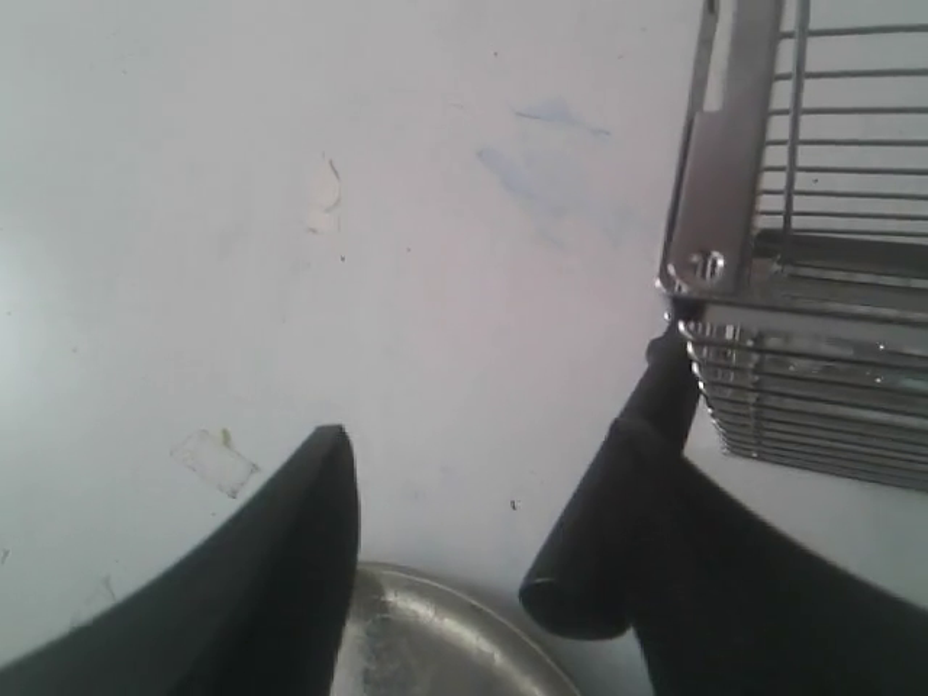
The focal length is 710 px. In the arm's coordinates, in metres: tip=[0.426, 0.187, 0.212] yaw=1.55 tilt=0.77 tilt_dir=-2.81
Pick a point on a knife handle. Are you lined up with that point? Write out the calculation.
Knife handle: at (609, 524)
Spot straight below the gripper: (612, 561)
Offset right in the picture ≈ 0.025 m
Offset up in the picture ≈ -0.002 m
Picture right, in the arm's axes = (cos(yaw), sin(yaw)) = (cos(1.55), sin(1.55)) = (0.021, 1.000)
Picture up, in the arm's axes = (-sin(yaw), cos(yaw)) = (-1.000, 0.021)
Move = offset right × picture right + offset up × picture up = 0.025 × (0.021, 1.000) + (-0.002) × (-1.000, 0.021) = (0.003, 0.025) m
New position = tip + move = (0.426, 0.187) + (0.003, 0.025) = (0.429, 0.212) m
Length of the move = √(0.003² + 0.025²) = 0.025 m
Lined up (within 0.02 m)? 0.025 ≥ 0.02, so no
